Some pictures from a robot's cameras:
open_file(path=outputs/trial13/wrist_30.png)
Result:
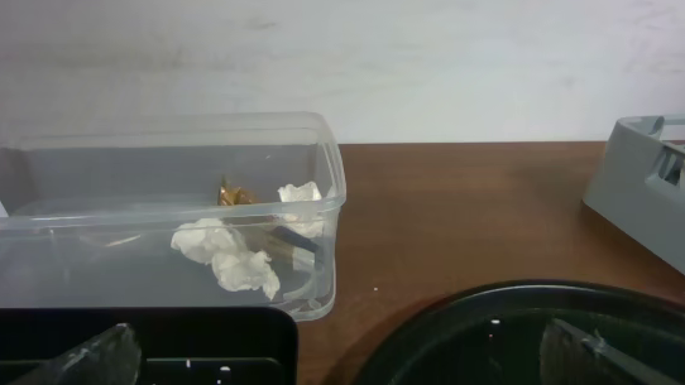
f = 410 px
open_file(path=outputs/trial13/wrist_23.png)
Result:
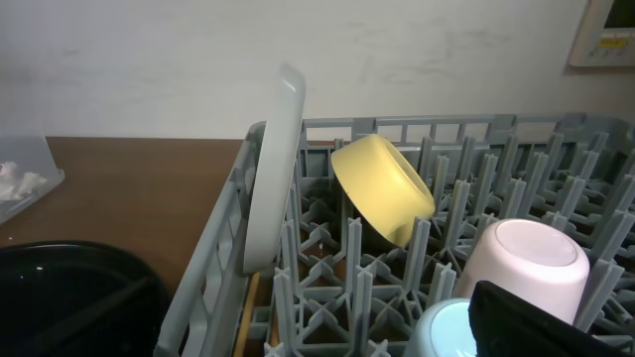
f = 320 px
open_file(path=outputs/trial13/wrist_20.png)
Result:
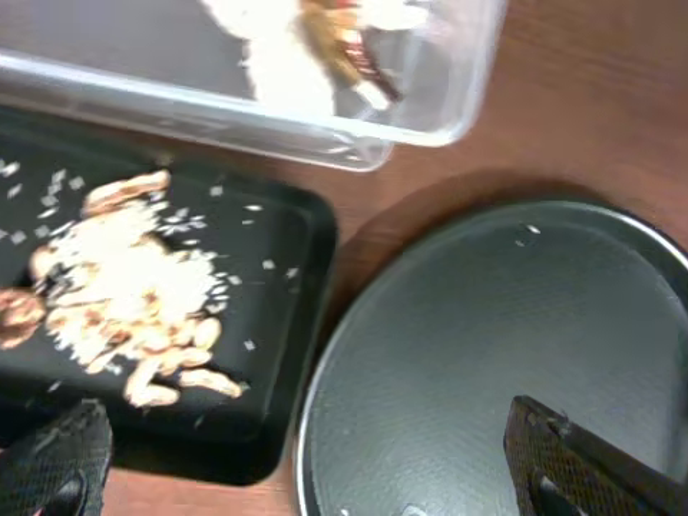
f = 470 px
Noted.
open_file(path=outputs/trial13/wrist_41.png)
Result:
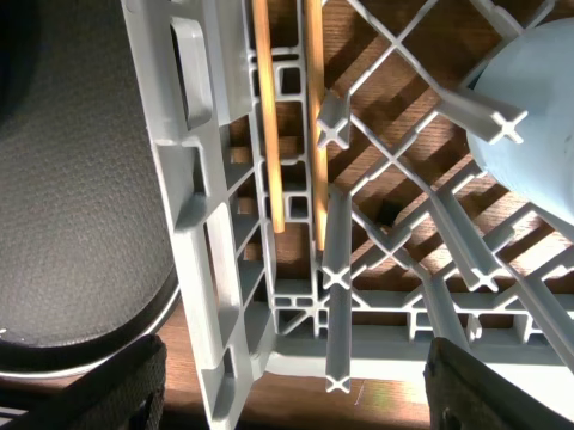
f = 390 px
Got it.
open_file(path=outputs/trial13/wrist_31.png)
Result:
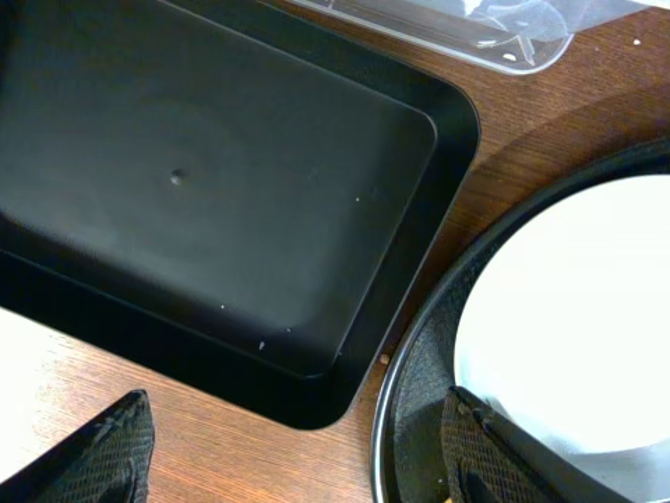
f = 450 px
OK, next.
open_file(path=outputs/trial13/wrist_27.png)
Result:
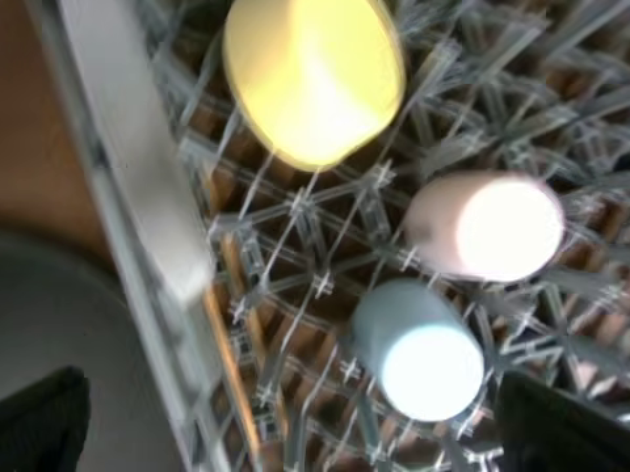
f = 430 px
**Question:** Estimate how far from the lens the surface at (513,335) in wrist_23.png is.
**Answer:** Somewhere near 7.5 centimetres.

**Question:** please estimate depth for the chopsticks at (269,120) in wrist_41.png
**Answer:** Depth: 19.9 centimetres.

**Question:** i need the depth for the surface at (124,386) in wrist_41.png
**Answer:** 7.4 centimetres, roughly.

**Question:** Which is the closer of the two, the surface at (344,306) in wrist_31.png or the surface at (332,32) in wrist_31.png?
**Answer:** the surface at (332,32) in wrist_31.png

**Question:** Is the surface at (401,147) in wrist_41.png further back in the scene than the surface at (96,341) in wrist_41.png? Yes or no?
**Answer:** no

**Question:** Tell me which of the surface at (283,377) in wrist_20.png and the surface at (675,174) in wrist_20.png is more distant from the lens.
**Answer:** The surface at (675,174) in wrist_20.png is further away.

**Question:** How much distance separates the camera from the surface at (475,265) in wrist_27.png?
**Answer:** That's 23.7 centimetres.

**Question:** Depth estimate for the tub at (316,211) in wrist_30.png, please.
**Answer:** I'd estimate 27.3 centimetres.

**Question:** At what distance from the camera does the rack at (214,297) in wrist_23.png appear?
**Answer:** Around 22.8 centimetres.

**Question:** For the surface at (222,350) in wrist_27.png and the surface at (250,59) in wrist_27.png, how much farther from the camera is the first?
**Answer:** Roughly 10.9 centimetres farther from the camera.

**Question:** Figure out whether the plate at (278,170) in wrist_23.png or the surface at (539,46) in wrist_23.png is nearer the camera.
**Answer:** That's the plate at (278,170) in wrist_23.png.

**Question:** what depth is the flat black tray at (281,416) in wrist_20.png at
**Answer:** About 30.3 centimetres.

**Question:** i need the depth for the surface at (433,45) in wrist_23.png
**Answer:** Looks like 53.2 centimetres.

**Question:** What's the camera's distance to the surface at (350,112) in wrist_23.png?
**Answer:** It's 59.8 centimetres away.

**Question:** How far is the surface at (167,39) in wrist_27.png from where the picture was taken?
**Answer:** The depth is 32.2 centimetres.

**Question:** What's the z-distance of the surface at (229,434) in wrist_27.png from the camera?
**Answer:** I'd say 34.3 centimetres.

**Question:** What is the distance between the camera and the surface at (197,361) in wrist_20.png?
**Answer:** Approximately 30.4 centimetres.

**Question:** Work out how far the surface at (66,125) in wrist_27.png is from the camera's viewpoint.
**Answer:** I'd estimate 34.6 centimetres.

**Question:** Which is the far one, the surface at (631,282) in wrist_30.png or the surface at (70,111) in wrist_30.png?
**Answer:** Looks like the surface at (70,111) in wrist_30.png.

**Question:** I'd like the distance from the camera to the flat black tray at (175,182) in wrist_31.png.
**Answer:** The camera is 25.0 centimetres from the flat black tray at (175,182) in wrist_31.png.

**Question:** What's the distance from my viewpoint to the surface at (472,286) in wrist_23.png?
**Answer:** 20.7 centimetres from the camera.

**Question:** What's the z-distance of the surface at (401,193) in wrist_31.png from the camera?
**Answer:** The surface at (401,193) in wrist_31.png sits about 25.3 centimetres away.

